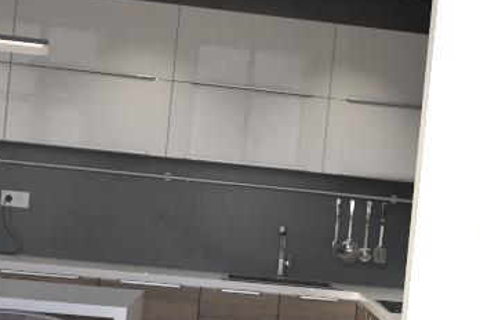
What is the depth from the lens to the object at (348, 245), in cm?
684.5
